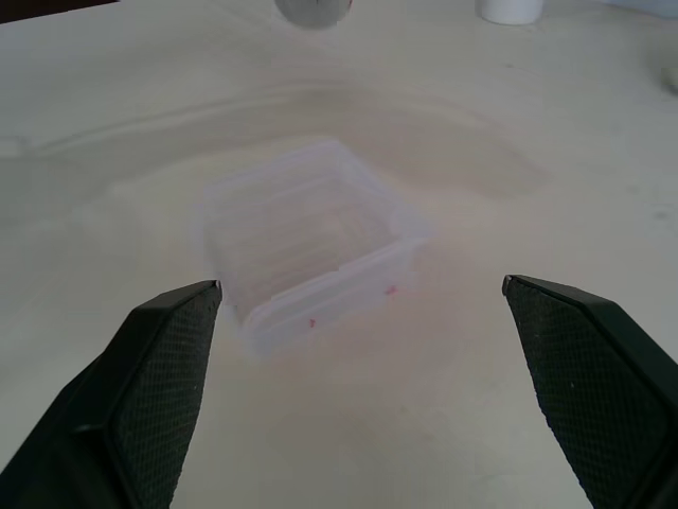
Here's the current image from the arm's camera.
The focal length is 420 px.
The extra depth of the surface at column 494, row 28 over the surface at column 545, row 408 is 416 mm.
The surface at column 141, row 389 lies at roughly 62 mm from the camera.
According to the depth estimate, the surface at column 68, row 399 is 59 mm from the camera.
